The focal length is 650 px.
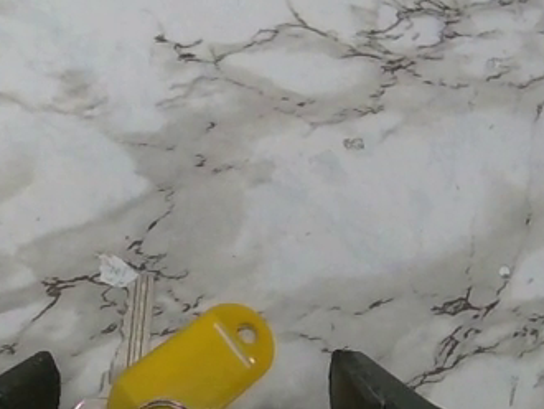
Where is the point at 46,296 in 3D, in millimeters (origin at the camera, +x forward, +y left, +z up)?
(156, 56, -23)

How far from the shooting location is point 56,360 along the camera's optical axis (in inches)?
5.86

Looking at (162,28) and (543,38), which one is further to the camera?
(543,38)

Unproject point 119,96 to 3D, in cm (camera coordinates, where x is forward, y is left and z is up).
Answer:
(19.5, 4.6, 3.2)

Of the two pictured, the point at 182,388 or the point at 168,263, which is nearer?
the point at 182,388

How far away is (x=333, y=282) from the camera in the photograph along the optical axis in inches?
7.32

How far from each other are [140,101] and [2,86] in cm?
4.0

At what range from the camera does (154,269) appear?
17.0 centimetres

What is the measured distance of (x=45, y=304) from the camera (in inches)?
6.10

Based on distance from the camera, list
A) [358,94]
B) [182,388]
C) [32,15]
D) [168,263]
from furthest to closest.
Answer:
[358,94] → [32,15] → [168,263] → [182,388]

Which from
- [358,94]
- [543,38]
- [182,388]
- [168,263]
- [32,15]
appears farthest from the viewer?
[543,38]

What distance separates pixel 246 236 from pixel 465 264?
7.2 cm

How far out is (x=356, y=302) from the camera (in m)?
0.185

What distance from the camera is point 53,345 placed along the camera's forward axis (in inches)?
5.92

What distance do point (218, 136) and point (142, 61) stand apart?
34 millimetres

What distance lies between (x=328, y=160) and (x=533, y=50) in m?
0.117

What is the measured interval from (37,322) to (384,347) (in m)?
0.094

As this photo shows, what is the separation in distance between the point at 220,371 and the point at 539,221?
0.129 m

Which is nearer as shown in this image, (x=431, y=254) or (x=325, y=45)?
(x=431, y=254)

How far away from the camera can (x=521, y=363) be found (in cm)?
19.3

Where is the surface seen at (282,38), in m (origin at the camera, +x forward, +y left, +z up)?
(0.230, -0.003, 0.056)

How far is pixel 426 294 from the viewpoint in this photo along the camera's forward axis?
0.194 m

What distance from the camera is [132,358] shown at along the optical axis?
0.155m
